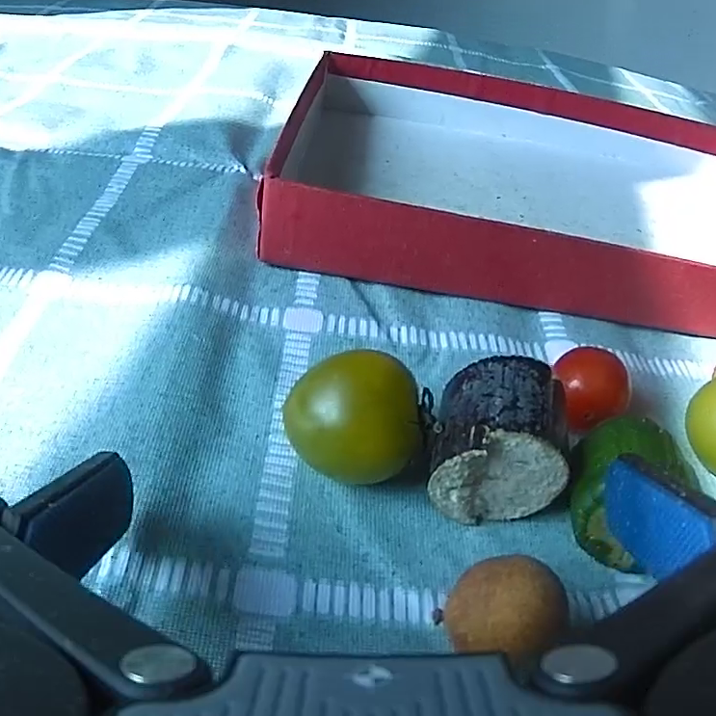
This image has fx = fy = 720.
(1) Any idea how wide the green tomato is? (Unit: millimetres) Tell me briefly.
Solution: 34mm, roughly.
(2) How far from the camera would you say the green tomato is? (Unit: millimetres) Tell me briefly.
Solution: About 167mm from the camera.
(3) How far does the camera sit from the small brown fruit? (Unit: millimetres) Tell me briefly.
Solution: 129mm from the camera.
